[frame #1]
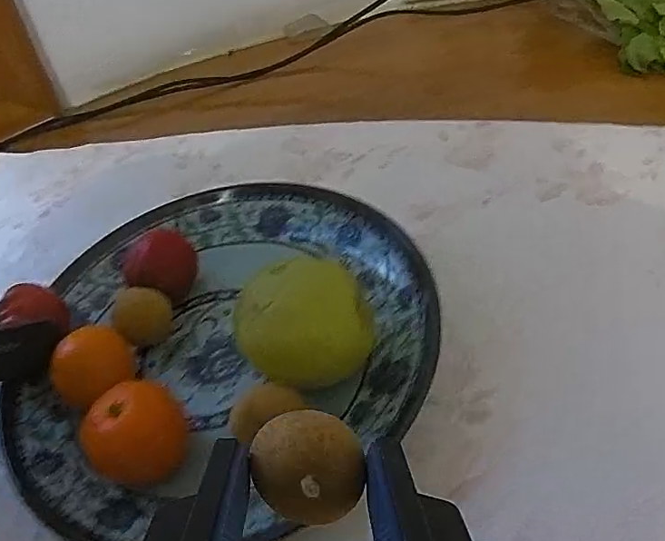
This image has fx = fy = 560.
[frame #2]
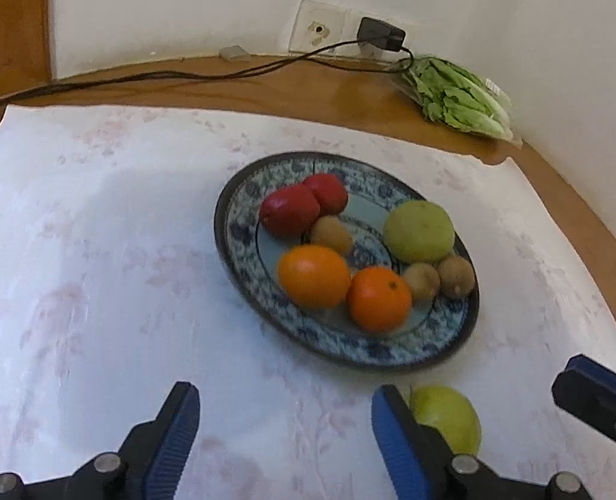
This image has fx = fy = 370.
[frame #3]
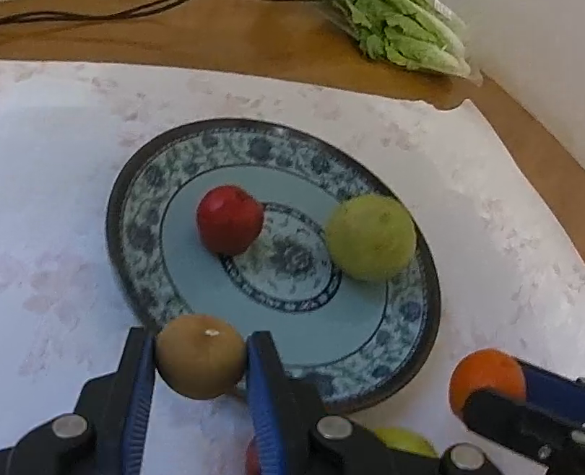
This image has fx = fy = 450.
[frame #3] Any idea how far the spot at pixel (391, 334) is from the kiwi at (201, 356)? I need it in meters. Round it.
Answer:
0.13 m
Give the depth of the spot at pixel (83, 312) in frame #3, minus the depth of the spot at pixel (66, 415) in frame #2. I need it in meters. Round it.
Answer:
0.04 m
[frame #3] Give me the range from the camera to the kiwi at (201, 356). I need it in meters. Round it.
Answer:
0.11 m
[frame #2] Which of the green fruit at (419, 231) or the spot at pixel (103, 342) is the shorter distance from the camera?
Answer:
the spot at pixel (103, 342)
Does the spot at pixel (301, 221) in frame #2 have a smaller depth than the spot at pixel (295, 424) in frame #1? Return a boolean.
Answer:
false
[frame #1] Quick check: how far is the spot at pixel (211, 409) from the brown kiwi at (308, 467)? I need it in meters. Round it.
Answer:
0.10 m
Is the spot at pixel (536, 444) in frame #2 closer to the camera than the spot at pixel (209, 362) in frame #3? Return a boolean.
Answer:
false
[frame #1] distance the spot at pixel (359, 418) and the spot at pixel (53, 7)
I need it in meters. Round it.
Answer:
0.45 m
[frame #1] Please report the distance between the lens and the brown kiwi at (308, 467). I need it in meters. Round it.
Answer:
0.11 m
